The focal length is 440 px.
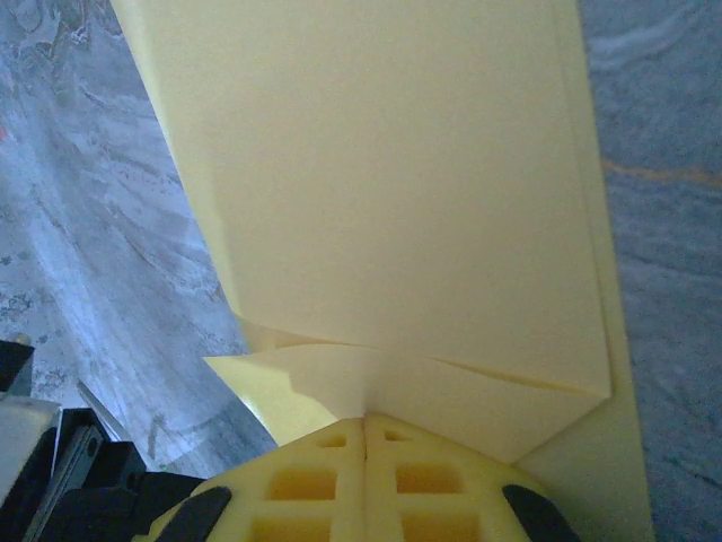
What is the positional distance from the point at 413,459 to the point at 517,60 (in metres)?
0.060

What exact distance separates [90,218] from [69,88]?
2.64 inches

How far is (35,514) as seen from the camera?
0.412ft

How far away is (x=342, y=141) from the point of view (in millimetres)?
70

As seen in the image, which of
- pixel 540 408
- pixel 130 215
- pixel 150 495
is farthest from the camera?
pixel 130 215

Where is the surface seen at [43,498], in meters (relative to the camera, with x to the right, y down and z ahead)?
(-0.095, 0.067, 0.130)

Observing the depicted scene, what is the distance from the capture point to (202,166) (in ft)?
0.350

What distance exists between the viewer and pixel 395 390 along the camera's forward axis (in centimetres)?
8.4

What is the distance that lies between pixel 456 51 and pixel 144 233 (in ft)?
0.456

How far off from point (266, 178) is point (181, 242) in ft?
0.196

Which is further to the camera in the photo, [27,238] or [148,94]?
[27,238]

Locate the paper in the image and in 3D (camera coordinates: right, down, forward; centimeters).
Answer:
(384, 192), at (0.3, -1.2, 6.8)

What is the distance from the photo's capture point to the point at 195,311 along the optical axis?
0.485 feet

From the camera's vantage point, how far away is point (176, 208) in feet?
0.420

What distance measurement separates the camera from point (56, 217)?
0.271m

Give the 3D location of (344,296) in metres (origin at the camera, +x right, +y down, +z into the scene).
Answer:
(-0.003, 0.005, 0.085)

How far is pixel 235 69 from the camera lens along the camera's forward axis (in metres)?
0.083
